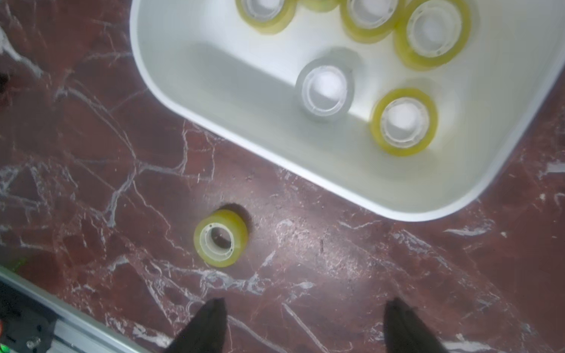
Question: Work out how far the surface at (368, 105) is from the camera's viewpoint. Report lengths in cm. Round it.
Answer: It's 20 cm away.

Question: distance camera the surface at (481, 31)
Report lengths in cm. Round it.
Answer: Looks like 17 cm.

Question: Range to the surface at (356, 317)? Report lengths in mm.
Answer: Estimated at 251 mm.

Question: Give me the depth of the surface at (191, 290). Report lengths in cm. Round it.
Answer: Its depth is about 29 cm.

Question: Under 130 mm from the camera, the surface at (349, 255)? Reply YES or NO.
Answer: NO.

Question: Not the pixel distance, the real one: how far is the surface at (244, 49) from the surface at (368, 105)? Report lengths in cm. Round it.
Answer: Best guess: 11 cm.

